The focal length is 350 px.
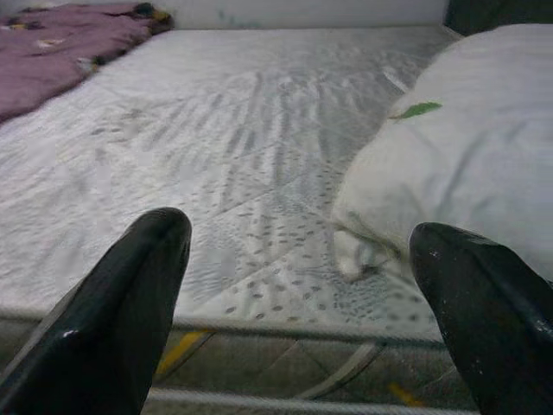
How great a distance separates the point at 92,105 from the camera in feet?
2.421

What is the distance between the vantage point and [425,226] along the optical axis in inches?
3.91

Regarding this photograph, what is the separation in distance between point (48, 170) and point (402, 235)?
1.661 ft

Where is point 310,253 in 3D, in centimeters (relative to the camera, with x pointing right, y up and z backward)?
(3.3, -4.9, -36.4)

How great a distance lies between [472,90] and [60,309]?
37.3cm

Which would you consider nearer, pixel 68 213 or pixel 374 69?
pixel 68 213

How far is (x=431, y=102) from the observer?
1.147 feet

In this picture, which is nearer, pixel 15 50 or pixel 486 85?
pixel 486 85

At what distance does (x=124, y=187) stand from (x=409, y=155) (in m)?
0.370

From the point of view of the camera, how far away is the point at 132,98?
29.99 inches

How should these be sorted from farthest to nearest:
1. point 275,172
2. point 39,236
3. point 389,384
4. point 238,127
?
point 238,127 → point 275,172 → point 39,236 → point 389,384

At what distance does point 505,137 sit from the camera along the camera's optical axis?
26.8 centimetres

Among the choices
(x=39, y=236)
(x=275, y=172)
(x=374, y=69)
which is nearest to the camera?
(x=39, y=236)

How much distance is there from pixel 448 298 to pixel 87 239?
0.401m

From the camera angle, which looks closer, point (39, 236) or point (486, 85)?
point (486, 85)

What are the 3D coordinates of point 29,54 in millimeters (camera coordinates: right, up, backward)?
(-708, 430, -996)

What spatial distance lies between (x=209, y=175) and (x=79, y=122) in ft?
1.139

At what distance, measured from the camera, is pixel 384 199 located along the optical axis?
0.977 feet

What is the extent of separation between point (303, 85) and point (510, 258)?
2.612ft

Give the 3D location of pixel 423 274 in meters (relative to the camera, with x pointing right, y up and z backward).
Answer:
(0.040, -0.019, -0.097)

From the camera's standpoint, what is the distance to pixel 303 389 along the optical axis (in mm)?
299

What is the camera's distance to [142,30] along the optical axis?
1227 mm

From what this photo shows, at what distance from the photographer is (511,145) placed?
0.859 ft
